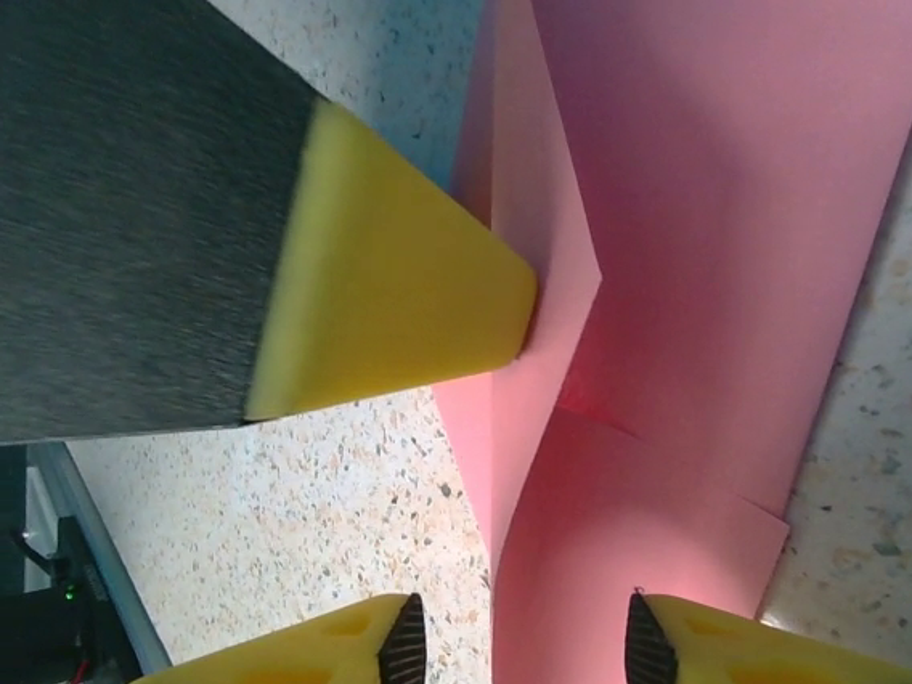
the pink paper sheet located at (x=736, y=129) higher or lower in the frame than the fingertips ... Higher.
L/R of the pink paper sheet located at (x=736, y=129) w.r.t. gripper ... Right.
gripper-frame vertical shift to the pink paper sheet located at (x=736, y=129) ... 2.6 in up.
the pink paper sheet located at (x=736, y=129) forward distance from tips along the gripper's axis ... 1.6 in.
